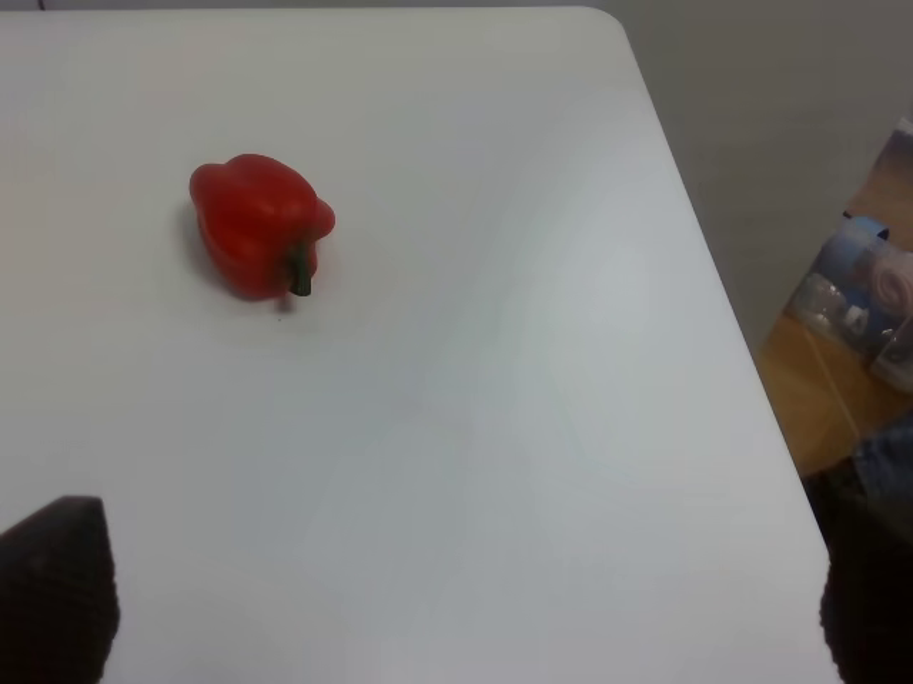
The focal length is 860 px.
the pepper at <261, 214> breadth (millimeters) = 63
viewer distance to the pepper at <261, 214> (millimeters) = 398
